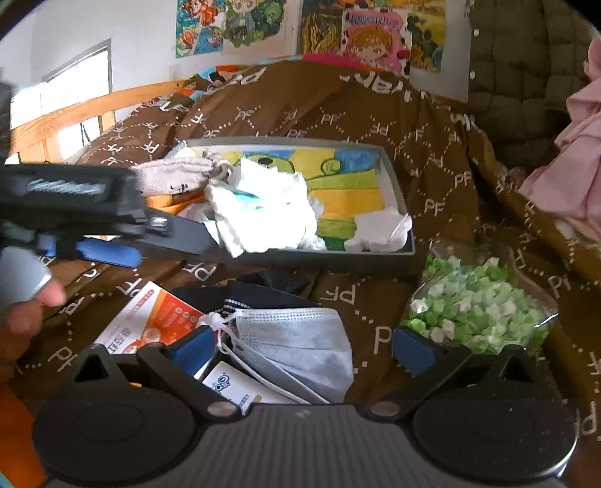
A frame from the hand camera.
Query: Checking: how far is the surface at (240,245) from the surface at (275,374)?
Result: Approx. 4.7 inches.
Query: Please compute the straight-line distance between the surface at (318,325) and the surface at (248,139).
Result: Approx. 14.6 inches.
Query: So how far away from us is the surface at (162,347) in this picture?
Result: Approx. 3.5 inches.
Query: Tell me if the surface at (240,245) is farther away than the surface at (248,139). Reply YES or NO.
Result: NO.
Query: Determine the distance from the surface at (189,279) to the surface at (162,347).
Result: Approx. 7.7 inches.
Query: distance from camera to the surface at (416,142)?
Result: Approx. 16.9 inches.
